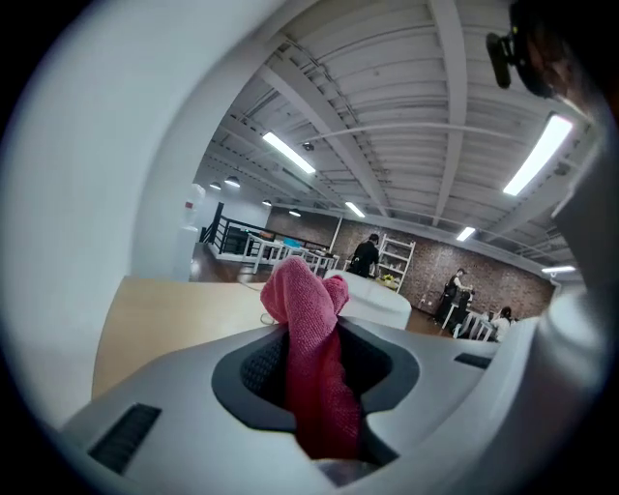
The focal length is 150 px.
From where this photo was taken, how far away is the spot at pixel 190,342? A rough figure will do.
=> 0.3m.
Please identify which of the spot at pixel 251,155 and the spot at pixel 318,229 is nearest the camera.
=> The spot at pixel 251,155.
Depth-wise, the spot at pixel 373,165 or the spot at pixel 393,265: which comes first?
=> The spot at pixel 373,165.
